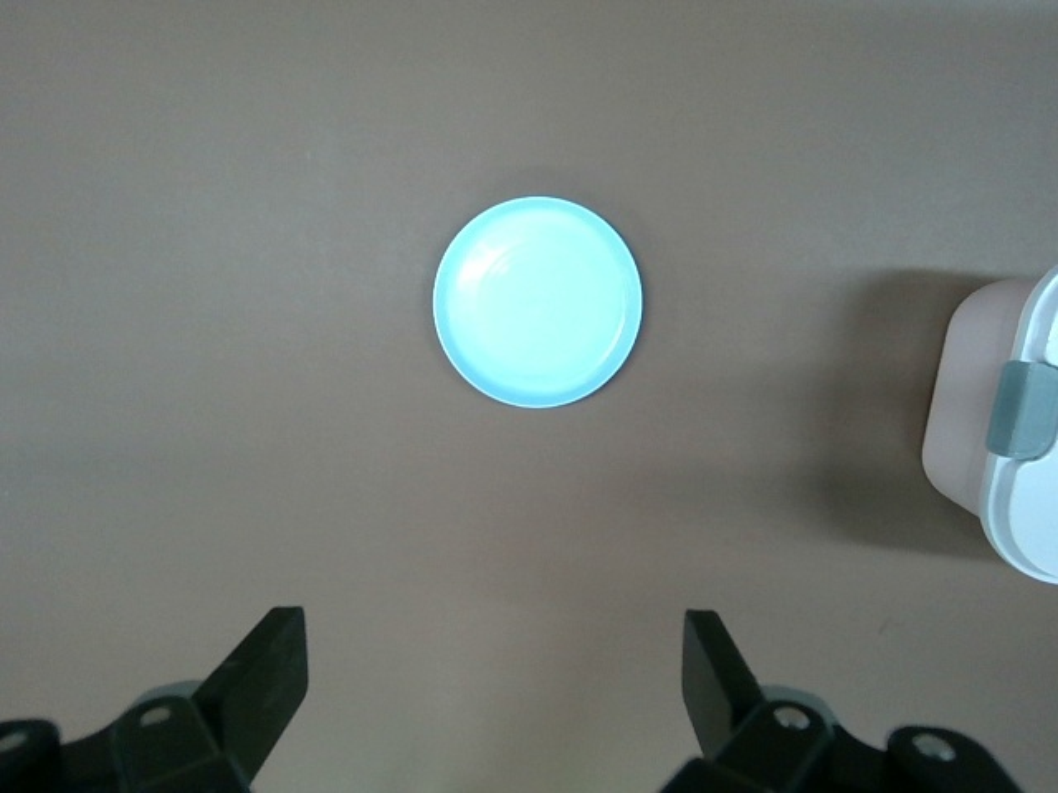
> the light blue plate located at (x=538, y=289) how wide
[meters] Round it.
Looks like 0.18 m.
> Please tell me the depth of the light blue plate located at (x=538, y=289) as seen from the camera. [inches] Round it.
I'd say 23 in.
